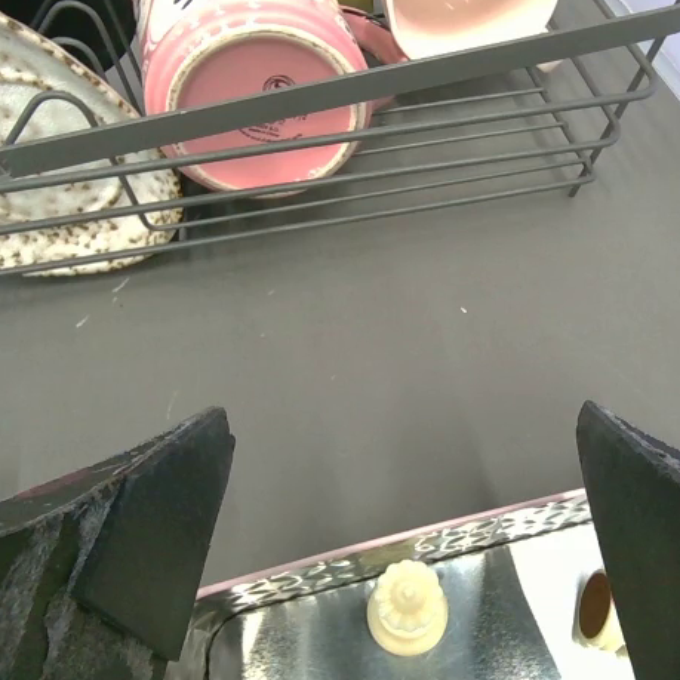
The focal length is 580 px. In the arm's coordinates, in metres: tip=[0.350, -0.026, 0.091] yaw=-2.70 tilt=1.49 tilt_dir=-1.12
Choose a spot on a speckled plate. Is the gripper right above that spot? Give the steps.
Speckled plate: at (0, 62)
Spot straight below the gripper: (408, 517)
Offset right in the image ≈ -0.146 m
Offset up in the image ≈ 0.128 m
Image right, in the arm's axes = (cos(yaw), sin(yaw)) = (cos(-2.70), sin(-2.70)) = (-0.904, -0.427)
Image up, in the arm's axes = (-sin(yaw), cos(yaw)) = (0.427, -0.904)
Move = offset right × image right + offset up × image up = -0.146 × (-0.904, -0.427) + 0.128 × (0.427, -0.904) = (0.187, -0.053) m
New position = tip + move = (0.350, -0.026) + (0.187, -0.053) = (0.537, -0.079) m
Distance to move = √(0.187² + (-0.053)²) = 0.194 m
Lined up (within 0.02 m)? 0.194 ≥ 0.02, so no
